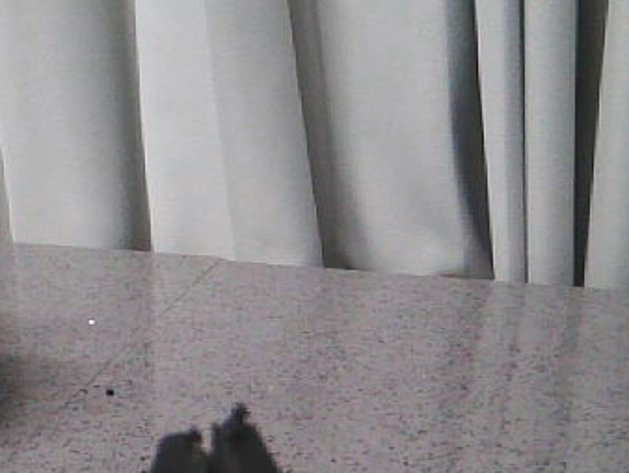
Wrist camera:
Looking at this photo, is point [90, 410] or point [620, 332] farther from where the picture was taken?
Point [620, 332].

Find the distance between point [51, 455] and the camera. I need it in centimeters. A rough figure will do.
39 centimetres.

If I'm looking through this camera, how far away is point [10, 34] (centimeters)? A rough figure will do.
65 centimetres.

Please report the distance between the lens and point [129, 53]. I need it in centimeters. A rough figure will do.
68 centimetres.

